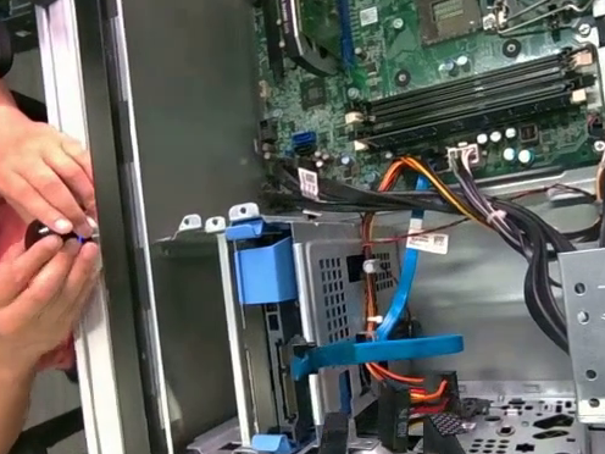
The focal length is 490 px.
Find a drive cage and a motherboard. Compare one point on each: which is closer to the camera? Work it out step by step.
Drive cage: pixel (337, 293), depth ≈ 26.6 cm
Motherboard: pixel (458, 23), depth ≈ 32.6 cm
Comparison: 26.6 < 32.6
Closer to the camera: drive cage
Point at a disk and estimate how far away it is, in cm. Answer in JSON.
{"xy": [264, 272], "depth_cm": 22.9}
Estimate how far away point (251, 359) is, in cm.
24.0
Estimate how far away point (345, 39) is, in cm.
34.9
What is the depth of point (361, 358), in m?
0.182
